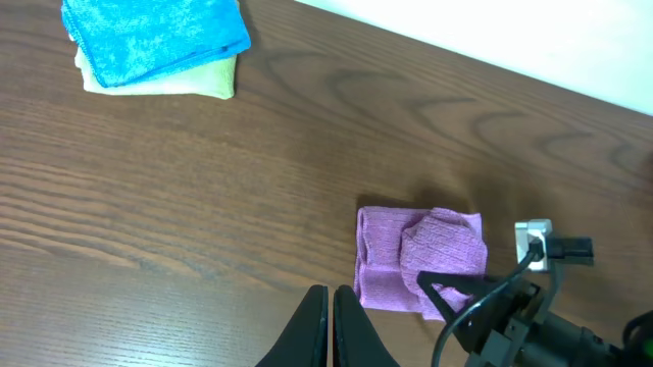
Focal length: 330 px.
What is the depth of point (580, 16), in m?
0.42
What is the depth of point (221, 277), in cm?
33.5
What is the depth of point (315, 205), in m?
0.37
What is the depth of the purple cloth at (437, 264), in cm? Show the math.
Real size ≈ 12.9 cm
Edges: (356, 259), (484, 267)
Size in pixels = √((484 − 356)² + (267 − 259)²) = 128 px
Distance from the camera = focal length × real size / size in pixels = 330 × 12.9 / 128 = 33.3 cm
